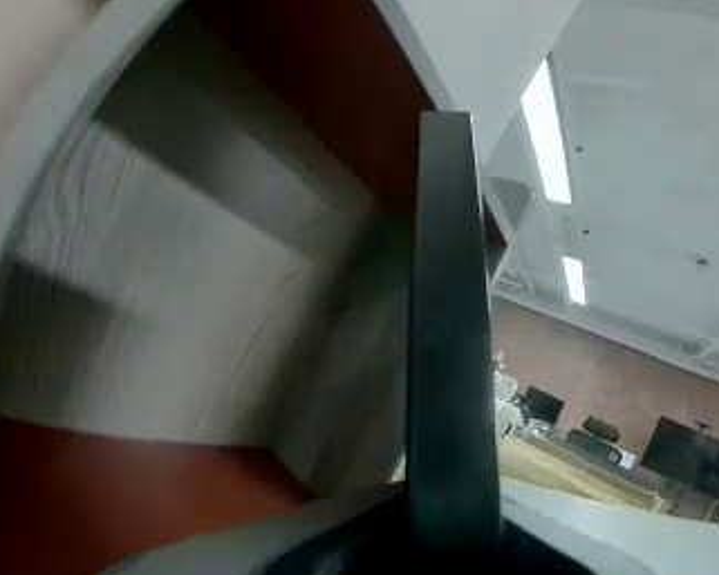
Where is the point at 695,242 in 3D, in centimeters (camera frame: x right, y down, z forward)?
(260.9, -42.5, 184.3)

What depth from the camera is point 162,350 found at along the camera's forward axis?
0.23m

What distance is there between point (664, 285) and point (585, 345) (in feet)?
5.61

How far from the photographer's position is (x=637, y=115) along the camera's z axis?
4.694 feet

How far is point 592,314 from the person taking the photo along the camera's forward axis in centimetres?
406.1

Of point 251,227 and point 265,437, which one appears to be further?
point 265,437

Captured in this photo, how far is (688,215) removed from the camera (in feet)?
5.61

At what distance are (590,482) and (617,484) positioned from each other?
201mm

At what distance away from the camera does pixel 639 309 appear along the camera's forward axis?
3.31 meters

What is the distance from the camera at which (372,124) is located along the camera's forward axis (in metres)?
0.20

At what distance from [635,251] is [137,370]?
3.54 m

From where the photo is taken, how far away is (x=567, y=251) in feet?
10.80

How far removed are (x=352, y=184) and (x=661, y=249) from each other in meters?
3.22

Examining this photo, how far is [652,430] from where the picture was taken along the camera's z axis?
3059 mm

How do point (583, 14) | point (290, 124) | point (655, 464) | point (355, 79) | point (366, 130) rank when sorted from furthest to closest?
point (655, 464) → point (583, 14) → point (290, 124) → point (366, 130) → point (355, 79)

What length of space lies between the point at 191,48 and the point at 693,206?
9.276 ft

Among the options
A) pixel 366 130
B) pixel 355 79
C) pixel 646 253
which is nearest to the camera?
pixel 355 79

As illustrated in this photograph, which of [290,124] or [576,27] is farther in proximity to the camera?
[576,27]

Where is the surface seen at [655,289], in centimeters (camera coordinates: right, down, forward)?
(311.9, -2.9, 273.2)

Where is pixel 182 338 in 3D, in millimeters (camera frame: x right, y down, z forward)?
(-128, 35, 240)

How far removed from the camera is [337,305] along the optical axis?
32.8 centimetres

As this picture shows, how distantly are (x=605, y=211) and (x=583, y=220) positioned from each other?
0.31 m
